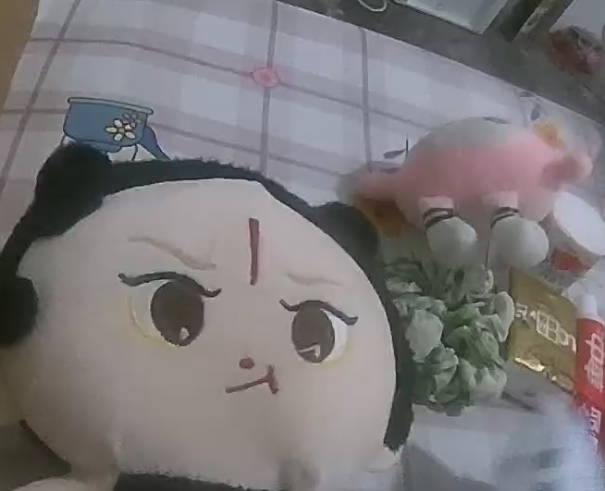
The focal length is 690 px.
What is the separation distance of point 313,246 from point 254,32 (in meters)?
0.296

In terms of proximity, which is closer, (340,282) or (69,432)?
(69,432)

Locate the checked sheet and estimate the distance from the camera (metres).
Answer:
(236, 55), 0.468 metres

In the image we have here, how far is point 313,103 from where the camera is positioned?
465 millimetres

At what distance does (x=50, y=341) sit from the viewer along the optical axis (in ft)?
0.639

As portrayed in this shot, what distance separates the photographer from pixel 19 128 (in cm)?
36.7

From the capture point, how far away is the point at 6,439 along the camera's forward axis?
257 millimetres

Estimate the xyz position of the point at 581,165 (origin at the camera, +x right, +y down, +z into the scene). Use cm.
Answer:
(15.6, -4.9, 36.9)

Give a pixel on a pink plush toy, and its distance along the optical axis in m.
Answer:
[486,165], 0.371 m

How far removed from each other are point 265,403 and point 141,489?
0.045 m

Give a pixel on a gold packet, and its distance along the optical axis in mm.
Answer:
[541,332], 371 mm

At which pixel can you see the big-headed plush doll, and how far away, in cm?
(199, 378), 19.6 cm

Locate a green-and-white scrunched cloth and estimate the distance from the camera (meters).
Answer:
(449, 341), 0.350 meters

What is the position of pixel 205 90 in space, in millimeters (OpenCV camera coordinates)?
(-63, -101, 435)

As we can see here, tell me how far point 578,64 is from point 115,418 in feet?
6.300

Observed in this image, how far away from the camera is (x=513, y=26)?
5.644 ft

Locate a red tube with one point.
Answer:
[592,369]

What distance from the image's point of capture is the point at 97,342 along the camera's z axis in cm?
19.3

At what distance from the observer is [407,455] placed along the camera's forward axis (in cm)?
31.9

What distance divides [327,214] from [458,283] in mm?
107

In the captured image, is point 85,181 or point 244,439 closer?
point 244,439

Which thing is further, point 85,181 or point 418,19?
point 418,19

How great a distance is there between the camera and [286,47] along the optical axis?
0.492 meters
